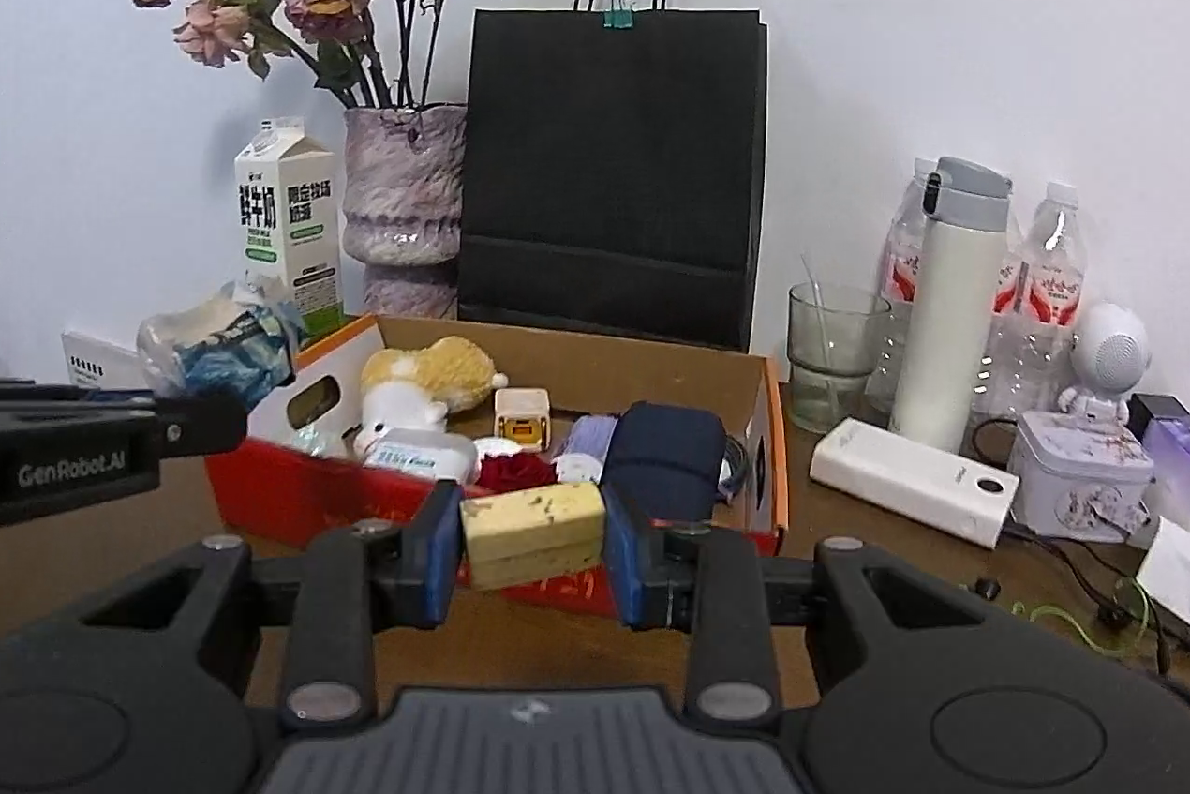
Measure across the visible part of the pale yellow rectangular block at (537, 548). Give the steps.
Actual size ≈ 1.8 cm
Edges: (527, 491), (543, 580)
Size in the image = √((543 − 527)² + (580 − 491)²) = 90 px
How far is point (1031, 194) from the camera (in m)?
0.50
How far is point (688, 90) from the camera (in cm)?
50.4
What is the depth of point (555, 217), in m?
0.58
